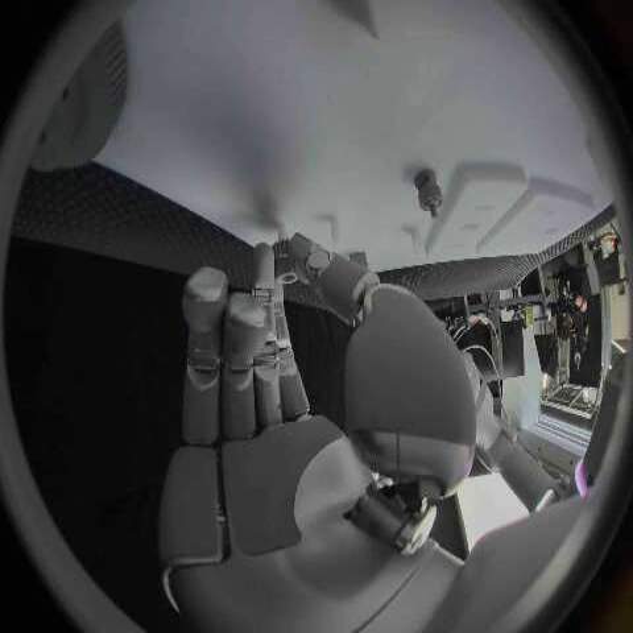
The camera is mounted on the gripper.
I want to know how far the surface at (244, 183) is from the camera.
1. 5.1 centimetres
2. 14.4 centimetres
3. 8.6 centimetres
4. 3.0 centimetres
3. 8.6 centimetres
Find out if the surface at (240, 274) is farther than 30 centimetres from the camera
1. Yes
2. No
2. No
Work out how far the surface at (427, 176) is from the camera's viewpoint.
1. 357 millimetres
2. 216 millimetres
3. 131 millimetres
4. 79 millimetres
4. 79 millimetres
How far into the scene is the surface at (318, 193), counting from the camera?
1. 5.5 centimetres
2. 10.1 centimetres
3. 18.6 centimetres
2. 10.1 centimetres
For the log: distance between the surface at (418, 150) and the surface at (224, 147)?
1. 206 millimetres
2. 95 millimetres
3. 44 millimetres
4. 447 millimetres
2. 95 millimetres
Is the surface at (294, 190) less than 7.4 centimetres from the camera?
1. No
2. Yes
1. No
